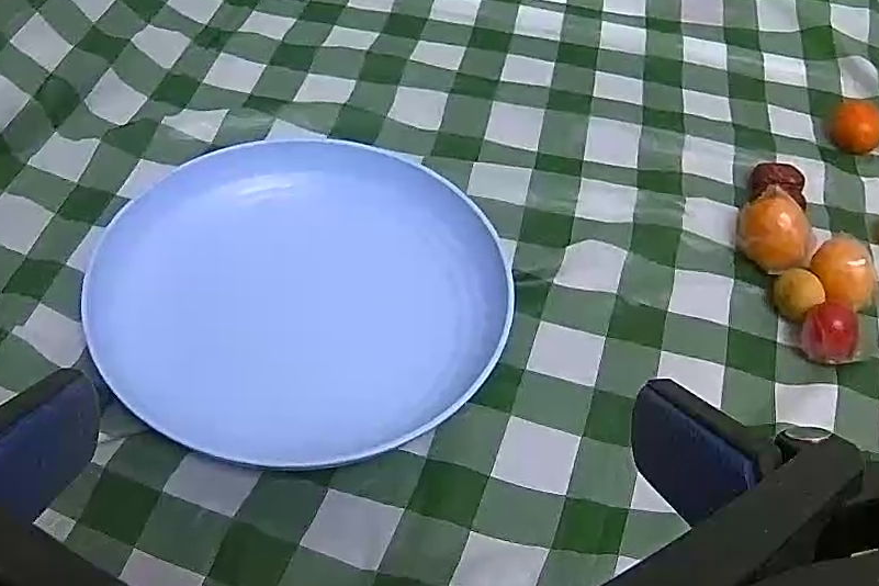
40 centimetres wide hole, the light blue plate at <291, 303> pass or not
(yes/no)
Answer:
yes
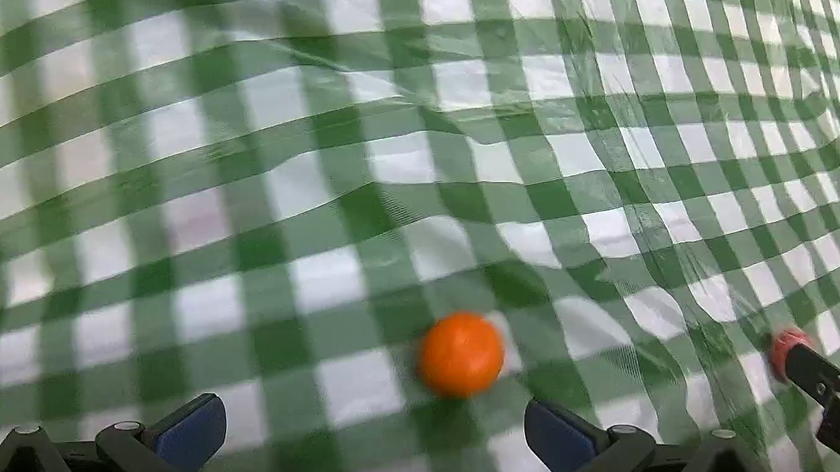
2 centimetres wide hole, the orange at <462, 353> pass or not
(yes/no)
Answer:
no
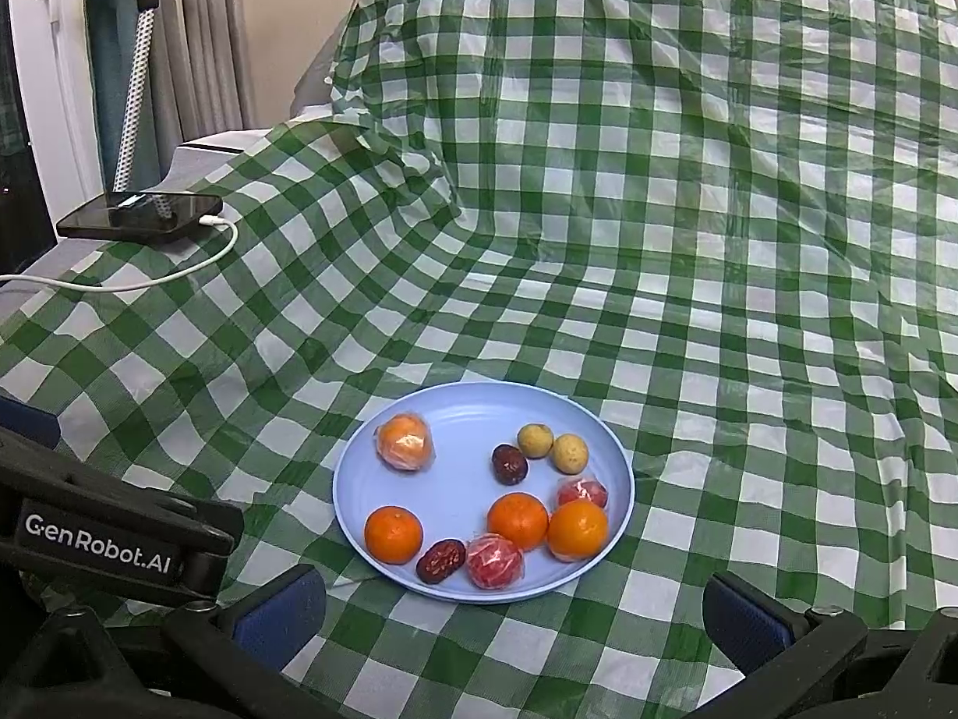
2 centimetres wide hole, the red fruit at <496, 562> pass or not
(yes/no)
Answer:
no
